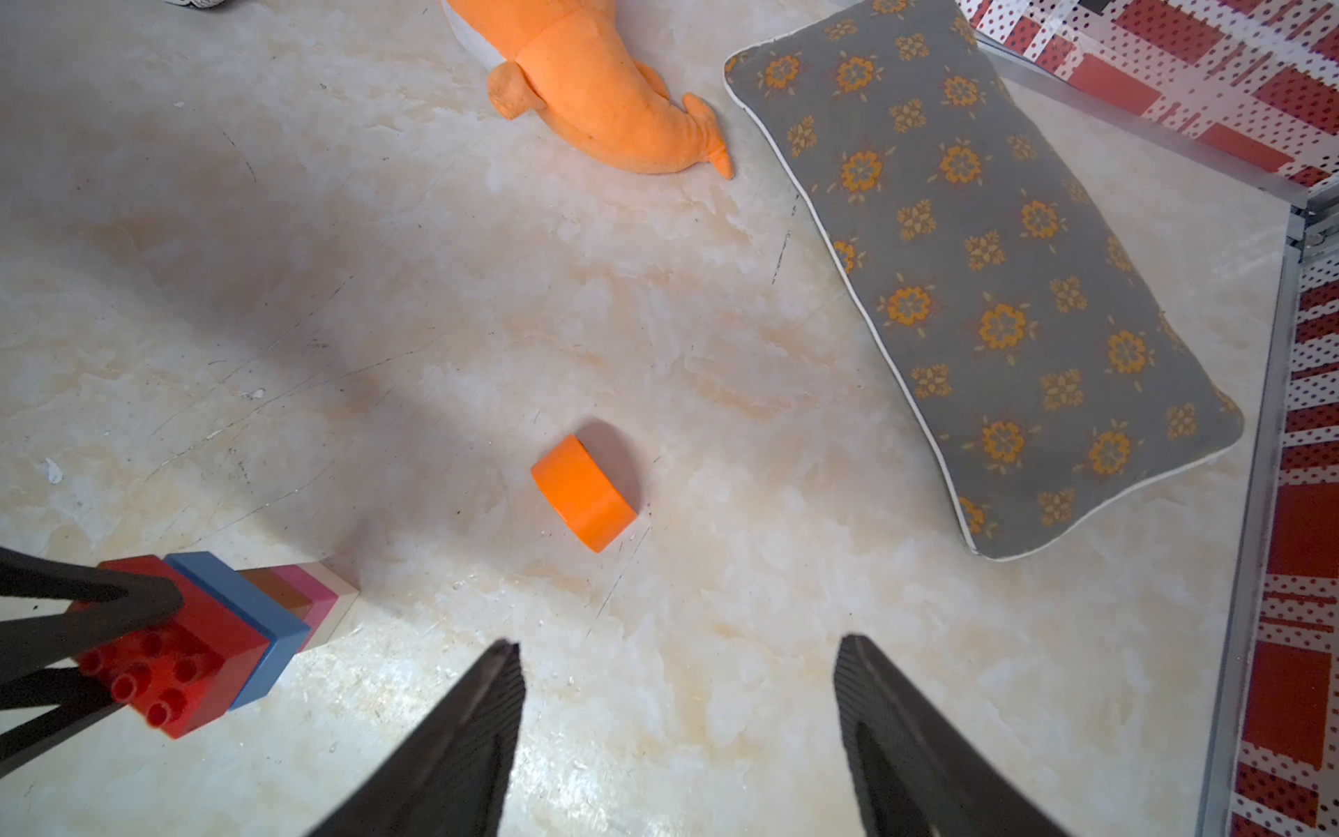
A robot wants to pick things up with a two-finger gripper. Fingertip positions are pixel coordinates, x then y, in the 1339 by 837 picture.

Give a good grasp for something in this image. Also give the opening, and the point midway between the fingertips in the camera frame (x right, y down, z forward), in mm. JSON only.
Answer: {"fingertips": [[552, 527], [620, 465]], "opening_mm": 53, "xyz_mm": [-53, 48, 285]}

